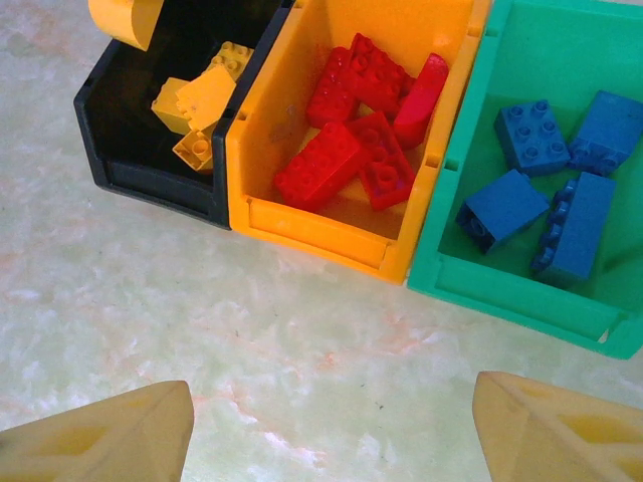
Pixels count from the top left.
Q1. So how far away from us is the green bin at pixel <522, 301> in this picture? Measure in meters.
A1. approximately 0.210 meters

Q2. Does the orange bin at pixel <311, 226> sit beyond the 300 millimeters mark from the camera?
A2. no

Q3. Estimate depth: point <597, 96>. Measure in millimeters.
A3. approximately 247 millimeters

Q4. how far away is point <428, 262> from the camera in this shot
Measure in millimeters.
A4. approximately 217 millimeters

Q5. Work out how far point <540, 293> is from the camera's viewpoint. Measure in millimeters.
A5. approximately 205 millimeters

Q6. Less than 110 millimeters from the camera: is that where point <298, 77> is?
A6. no

